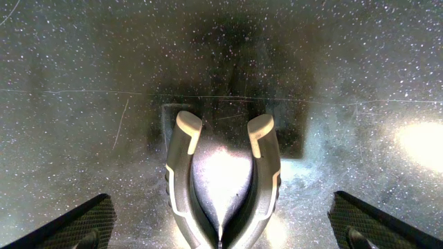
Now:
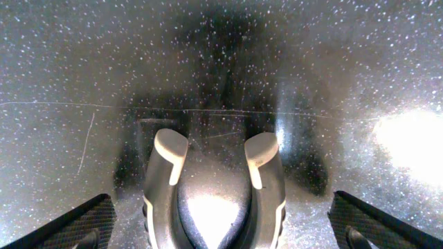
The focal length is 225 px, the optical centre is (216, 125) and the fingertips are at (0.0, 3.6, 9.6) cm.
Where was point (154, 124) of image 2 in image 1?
[175, 108]
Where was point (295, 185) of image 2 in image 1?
[289, 159]
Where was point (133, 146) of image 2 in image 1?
[157, 126]
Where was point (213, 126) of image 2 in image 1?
[222, 109]
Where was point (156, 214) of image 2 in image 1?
[176, 179]
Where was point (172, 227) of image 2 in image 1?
[188, 191]
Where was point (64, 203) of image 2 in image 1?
[101, 174]
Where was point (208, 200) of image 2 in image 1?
[218, 171]
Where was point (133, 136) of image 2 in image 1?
[158, 118]
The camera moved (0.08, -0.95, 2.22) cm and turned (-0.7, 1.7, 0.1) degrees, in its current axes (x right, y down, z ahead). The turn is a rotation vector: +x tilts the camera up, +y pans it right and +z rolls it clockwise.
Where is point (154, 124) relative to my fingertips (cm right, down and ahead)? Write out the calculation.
Match in image 1: (175, 108)
Lens distortion: small
With the camera's turn undone = (175, 108) rotated by (0.7, -1.7, -0.1) degrees = (168, 105)
Parallax in y = 105 - 124 = -19 px
Pixels from centre = 105 - 125 = -20 px
Depth = (focal length · move down - pixels from centre · move ahead) / parallax = (225 · (-0.95) - (-20) · 2.22) / (-19) = (-213.75 - (-44.4)) / (-19) = -169.35 / (-19) = 8.9 cm
Right of the camera = (x - centre x) · depth / focal length = (154 - 216) · 8.9 / 225 = -2.5 cm
Down from the camera = (y - centre y) · depth / focal length = (124 - 125) · 8.9 / 225 = 0.0 cm
Offset = (right, down, depth) - fingertips = (-2.5, 0.0, 8.9) - (0.0, 3.6, 9.6) = (-2.5, -3.6, -0.7) cm
Between the fingers? no
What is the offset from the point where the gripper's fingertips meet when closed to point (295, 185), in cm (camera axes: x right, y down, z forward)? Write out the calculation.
Match in image 1: (289, 159)
Lens distortion: small
With the camera's turn undone = (289, 159) rotated by (0.7, -1.7, -0.1) degrees = (282, 156)
Parallax in y = 156 - 185 = -29 px
Pixels from centre = 156 - 125 = 31 px
Depth = (focal length · move down - pixels from centre · move ahead) / parallax = (225 · (-0.95) - 31 · 2.22) / (-29) = (-213.75 - 68.82) / (-29) = -282.57 / (-29) = 9.7 cm
Right of the camera = (x - centre x) · depth / focal length = (295 - 216) · 9.7 / 225 = 3.4 cm
Down from the camera = (y - centre y) · depth / focal length = (185 - 125) · 9.7 / 225 = 2.6 cm
Offset = (right, down, depth) - fingertips = (3.4, 2.6, 9.7) - (0.0, 3.6, 9.6) = (3.4, -1.0, 0.1) cm
Between the fingers? maybe
